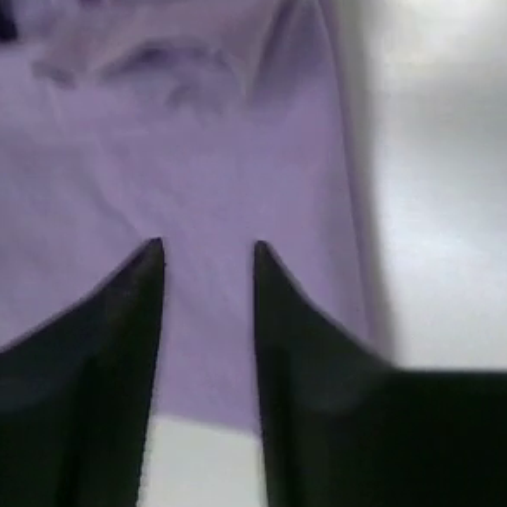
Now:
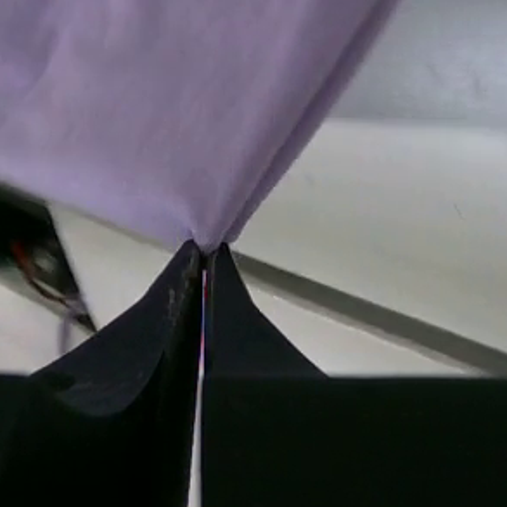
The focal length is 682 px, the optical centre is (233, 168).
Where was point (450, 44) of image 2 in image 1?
out of view
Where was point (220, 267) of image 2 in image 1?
on the gripper
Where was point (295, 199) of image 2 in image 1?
out of view
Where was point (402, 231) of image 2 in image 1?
out of view
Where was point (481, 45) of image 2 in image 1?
out of view
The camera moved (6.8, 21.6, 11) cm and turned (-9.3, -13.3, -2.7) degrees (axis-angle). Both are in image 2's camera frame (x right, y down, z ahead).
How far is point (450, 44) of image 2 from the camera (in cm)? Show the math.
In image 1: out of view, so can't triangulate
Depth by eye ≈ 20.7 cm
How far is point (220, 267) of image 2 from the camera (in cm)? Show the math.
In image 1: it moves with the camera, so can't triangulate
Depth by eye ≈ 12.6 cm
